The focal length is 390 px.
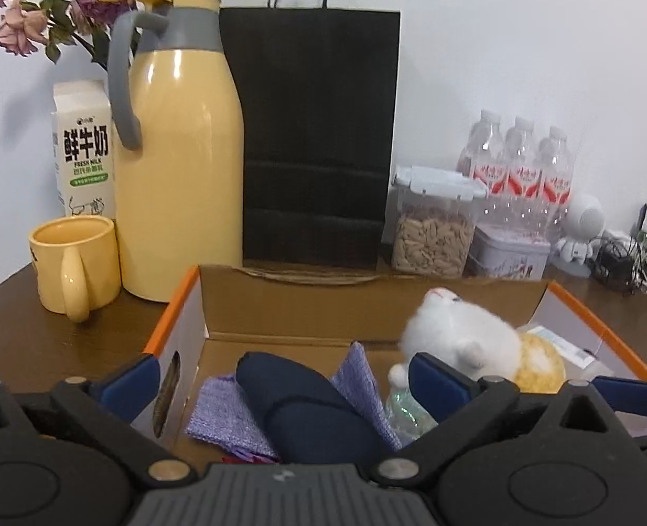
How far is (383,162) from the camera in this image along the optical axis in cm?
46.4

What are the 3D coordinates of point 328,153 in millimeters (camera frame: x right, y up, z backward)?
(7, 132, -465)

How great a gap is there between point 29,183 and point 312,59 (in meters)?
0.58

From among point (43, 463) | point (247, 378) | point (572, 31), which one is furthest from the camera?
point (572, 31)

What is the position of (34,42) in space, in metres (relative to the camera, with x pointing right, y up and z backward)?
(-0.347, 0.274, -0.326)

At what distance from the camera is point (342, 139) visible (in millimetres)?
457

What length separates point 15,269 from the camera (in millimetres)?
659

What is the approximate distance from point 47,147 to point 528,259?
81.3 cm

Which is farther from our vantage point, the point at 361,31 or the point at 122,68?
the point at 361,31

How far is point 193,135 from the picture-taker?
331mm

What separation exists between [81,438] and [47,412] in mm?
15

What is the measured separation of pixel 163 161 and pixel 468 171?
42.8 cm

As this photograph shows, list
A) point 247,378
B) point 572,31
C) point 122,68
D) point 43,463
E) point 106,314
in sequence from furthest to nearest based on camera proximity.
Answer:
1. point 572,31
2. point 106,314
3. point 122,68
4. point 247,378
5. point 43,463

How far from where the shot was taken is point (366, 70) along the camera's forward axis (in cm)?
42.1

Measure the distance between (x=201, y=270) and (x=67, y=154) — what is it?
26.5cm

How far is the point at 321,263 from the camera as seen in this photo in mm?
510

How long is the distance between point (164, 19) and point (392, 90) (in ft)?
0.87

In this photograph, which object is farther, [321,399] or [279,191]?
[279,191]

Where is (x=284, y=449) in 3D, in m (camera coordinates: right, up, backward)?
(-0.017, -0.088, -0.170)

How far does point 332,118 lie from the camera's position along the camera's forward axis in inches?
17.66

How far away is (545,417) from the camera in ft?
0.25

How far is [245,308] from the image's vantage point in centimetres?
31.9

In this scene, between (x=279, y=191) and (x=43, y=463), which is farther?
(x=279, y=191)
